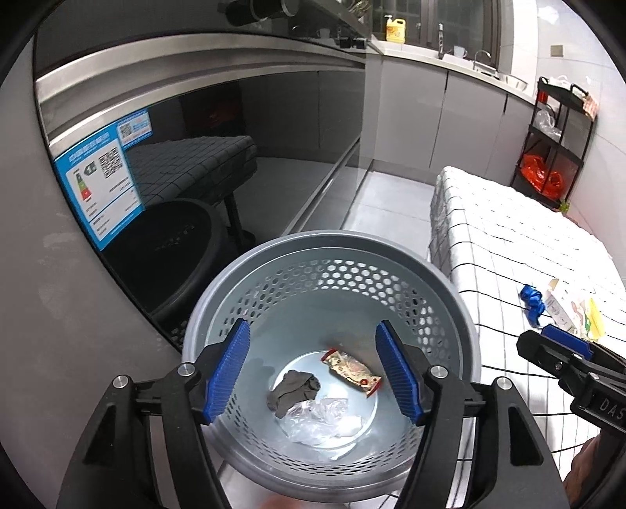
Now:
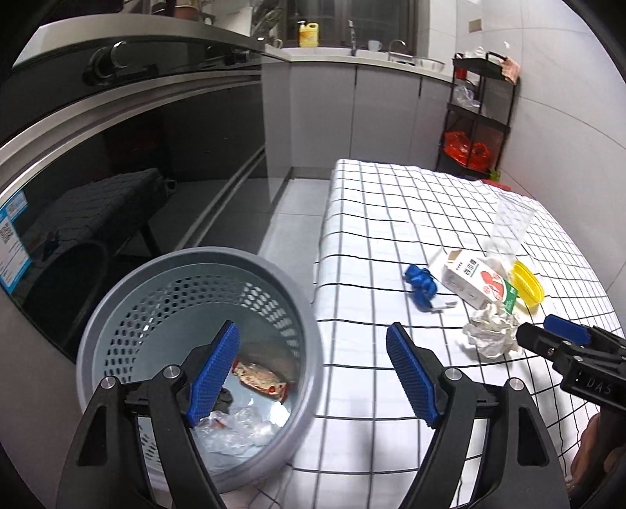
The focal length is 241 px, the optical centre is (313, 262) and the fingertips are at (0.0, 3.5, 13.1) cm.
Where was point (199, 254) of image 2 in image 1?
[350, 239]
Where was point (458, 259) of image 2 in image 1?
[556, 287]
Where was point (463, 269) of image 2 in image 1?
[560, 297]
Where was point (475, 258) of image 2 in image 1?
[567, 289]
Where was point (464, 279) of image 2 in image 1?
[561, 305]
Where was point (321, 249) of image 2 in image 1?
[454, 256]
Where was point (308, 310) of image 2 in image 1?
[468, 313]
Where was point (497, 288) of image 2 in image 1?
[579, 317]
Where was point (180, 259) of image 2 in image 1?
[326, 240]
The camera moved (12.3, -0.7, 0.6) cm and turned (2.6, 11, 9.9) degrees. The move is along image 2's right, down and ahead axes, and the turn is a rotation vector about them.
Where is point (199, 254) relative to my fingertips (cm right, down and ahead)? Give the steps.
Match in image 1: (350, 239)
Lens distortion: too large to triangulate
Estimated depth ≈ 26.8 cm
Right of the camera ≈ -13.7 cm
Down from the camera ≈ -1.0 cm
From the fingertips = (right, down, depth) − fingertips = (-13.7, -1.0, 26.8) − (0.0, 3.5, 13.1) = (-13.7, -4.5, 13.7) cm
Between the fingers? no
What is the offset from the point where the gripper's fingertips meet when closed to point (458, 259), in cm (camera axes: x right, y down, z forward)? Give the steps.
Match in image 1: (556, 287)
Lens distortion: too large to triangulate
Estimated depth ≈ 25.7 cm
Right of the camera ≈ 17.8 cm
Down from the camera ≈ -0.3 cm
From the fingertips = (right, down, depth) − fingertips = (17.8, -0.3, 25.7) − (0.0, 3.5, 13.1) = (17.8, -3.8, 12.6) cm
Between the fingers? no
